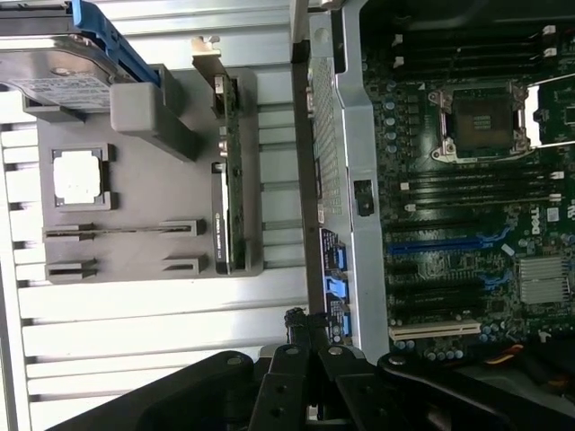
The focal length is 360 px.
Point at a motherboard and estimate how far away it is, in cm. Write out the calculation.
Position in the image: (466, 207)
Edge pixels: (467, 30), (488, 346)
Size in the image = √((488 - 467)² + (346 - 30)²) = 317 px
Real size ≈ 30.9 cm
Distance = focal length · real size / size in the image = 360 · 30.9 / 317 = 35.1 cm
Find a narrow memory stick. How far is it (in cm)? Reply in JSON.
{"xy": [118, 231], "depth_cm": 33.1}
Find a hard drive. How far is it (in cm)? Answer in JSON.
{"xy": [45, 54], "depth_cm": 21.4}
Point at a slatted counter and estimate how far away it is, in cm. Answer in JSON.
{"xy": [135, 332], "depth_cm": 36.3}
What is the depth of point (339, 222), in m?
0.230
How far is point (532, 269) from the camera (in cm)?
34.4
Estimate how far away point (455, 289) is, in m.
0.346
